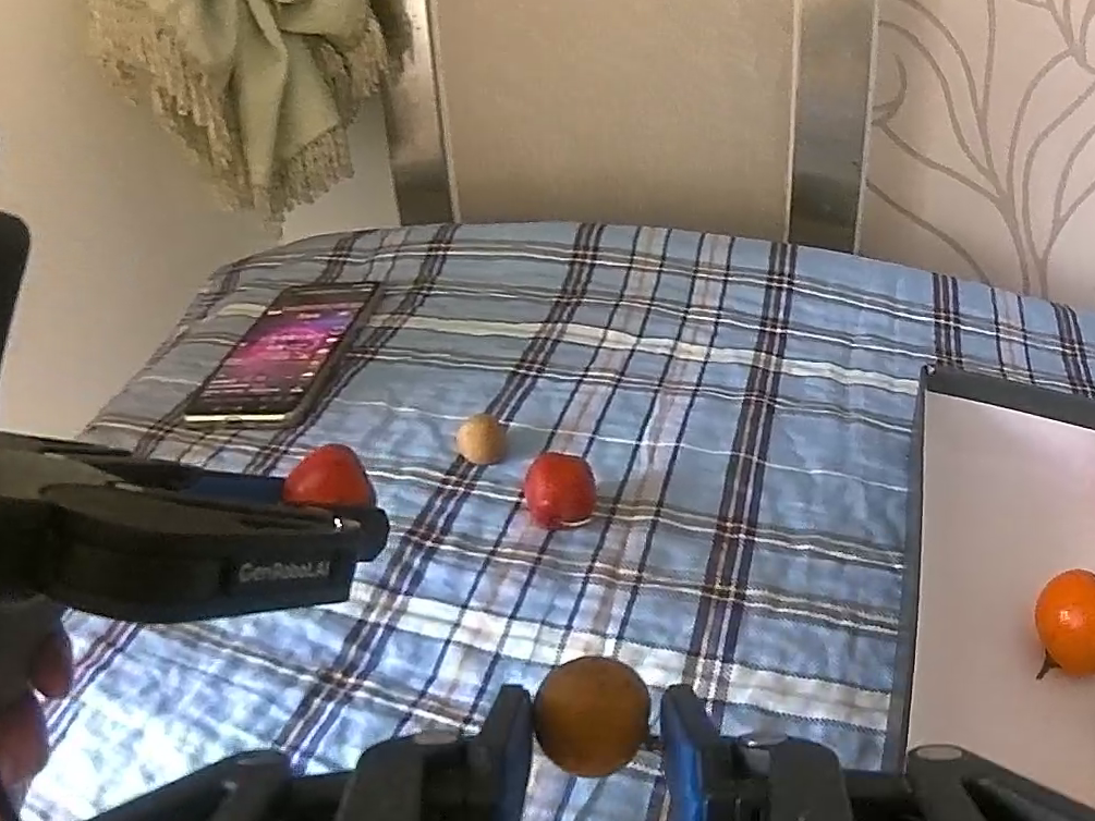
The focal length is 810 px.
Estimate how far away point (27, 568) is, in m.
0.127
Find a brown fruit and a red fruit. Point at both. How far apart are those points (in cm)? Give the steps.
Brown fruit: pixel (592, 703), depth: about 13.8 cm
Red fruit: pixel (556, 482), depth: about 32.5 cm
Offset across the image: about 4.6 cm
Depth offset = 32.5 - 13.8 = 18.7 cm
Distance = sqrt(offset across the image^2 + depth offset^2) = sqrt(4.6^2 + 18.7^2) = 19.3 cm
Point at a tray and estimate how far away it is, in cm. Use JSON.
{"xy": [1016, 468], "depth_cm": 34.6}
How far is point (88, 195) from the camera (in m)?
0.499
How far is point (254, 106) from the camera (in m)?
0.516
